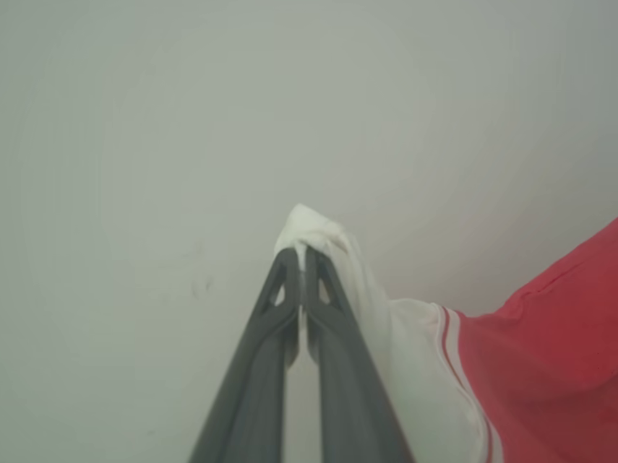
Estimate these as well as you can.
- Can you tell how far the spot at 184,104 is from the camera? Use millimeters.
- 330mm.
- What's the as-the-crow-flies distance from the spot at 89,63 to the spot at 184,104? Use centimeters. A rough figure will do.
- 8cm.
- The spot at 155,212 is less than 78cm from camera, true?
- Yes.
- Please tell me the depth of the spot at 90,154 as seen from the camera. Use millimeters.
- 315mm.
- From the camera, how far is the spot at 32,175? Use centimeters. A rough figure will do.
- 30cm.
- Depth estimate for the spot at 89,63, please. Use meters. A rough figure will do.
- 0.30m.
